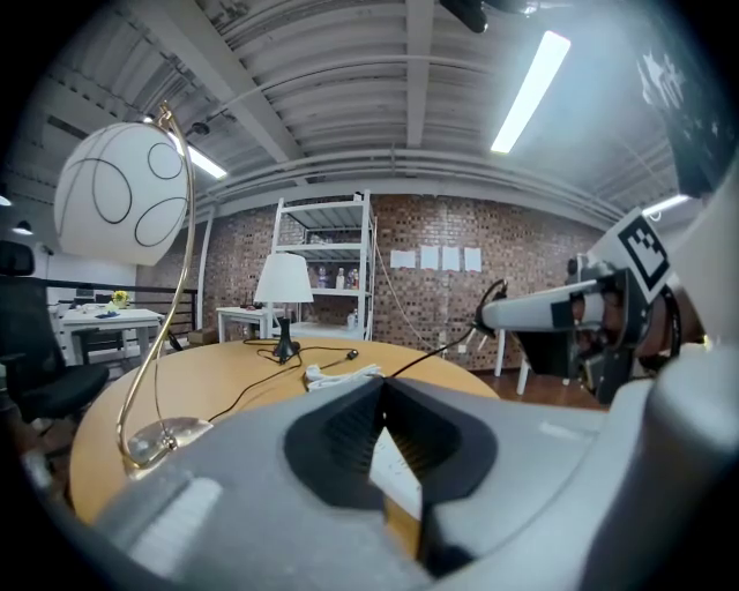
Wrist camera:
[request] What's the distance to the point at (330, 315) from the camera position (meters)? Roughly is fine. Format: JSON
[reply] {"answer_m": 1.97}
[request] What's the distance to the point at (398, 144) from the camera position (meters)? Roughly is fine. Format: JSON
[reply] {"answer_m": 1.69}
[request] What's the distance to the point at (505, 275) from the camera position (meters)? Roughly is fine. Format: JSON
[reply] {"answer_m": 1.81}
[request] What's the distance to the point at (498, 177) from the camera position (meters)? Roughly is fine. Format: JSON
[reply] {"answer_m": 1.53}
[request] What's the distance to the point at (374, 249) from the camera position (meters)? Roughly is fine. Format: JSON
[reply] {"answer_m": 1.96}
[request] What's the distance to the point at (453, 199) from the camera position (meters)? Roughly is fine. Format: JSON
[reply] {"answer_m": 1.89}
